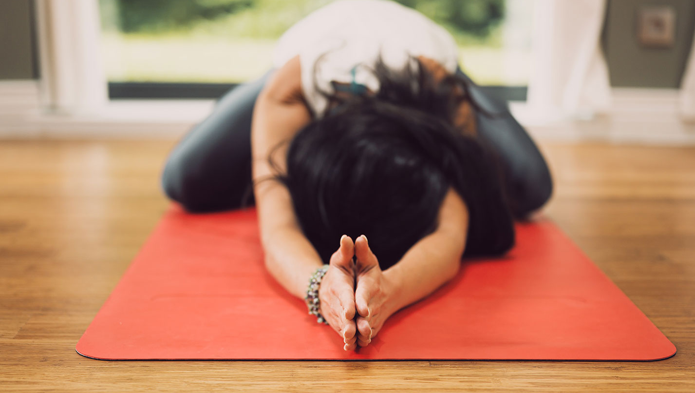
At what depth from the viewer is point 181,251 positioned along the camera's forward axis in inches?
58.4

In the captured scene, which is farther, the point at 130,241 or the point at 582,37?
the point at 582,37

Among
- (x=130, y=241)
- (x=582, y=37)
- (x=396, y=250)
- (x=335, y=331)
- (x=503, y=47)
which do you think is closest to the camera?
(x=335, y=331)

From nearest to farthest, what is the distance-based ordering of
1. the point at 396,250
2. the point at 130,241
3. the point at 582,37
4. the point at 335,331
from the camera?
the point at 335,331, the point at 396,250, the point at 130,241, the point at 582,37

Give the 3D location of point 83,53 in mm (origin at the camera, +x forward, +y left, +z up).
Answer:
(2920, 1249, 674)

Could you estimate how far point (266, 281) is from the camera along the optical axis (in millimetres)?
1300

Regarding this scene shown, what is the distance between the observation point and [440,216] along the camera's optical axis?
1291 mm

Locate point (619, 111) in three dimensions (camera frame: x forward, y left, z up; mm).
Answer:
(2999, -1339, 418)

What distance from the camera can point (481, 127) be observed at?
1.81 metres

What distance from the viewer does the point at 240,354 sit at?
1.01 meters

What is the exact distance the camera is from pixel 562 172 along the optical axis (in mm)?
2380

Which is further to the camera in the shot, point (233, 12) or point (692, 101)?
point (233, 12)

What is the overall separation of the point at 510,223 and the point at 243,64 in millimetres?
2771

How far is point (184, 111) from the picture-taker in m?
3.15

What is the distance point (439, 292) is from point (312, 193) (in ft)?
1.08

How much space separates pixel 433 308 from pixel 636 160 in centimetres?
183

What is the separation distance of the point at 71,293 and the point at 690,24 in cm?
295

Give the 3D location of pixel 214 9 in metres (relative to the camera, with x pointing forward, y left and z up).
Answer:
(3.66, 0.79, 1.11)

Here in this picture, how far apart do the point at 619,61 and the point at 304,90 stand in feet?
6.62

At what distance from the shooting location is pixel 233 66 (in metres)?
3.80

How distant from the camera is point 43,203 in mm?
1916

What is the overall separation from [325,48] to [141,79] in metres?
2.09

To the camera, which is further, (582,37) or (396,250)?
(582,37)
